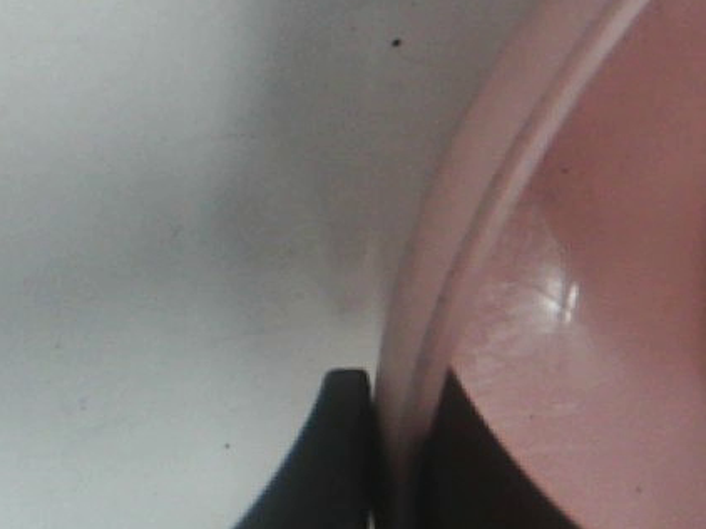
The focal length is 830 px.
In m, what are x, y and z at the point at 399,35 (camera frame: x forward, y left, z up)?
(0.126, -0.007, 0.035)

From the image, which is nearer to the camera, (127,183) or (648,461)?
(127,183)

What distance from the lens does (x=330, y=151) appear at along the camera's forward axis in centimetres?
13.0

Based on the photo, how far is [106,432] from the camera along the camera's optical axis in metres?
0.139

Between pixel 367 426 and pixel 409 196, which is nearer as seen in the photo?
pixel 367 426

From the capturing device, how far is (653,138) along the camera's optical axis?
124 millimetres

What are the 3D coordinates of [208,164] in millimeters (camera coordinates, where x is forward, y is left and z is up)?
(126, 22, 15)

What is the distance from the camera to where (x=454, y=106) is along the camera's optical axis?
133mm

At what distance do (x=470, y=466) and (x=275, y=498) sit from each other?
0.070 feet

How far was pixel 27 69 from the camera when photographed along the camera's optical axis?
0.114 m

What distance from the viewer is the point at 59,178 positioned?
121mm

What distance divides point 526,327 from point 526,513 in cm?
4.8

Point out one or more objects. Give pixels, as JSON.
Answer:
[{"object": "pink plate", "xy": [572, 25]}]

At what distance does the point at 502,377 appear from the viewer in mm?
129

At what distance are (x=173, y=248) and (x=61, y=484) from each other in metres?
0.044

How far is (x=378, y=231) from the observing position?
0.138 meters

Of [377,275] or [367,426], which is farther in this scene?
[377,275]

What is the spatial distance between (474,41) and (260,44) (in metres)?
0.034
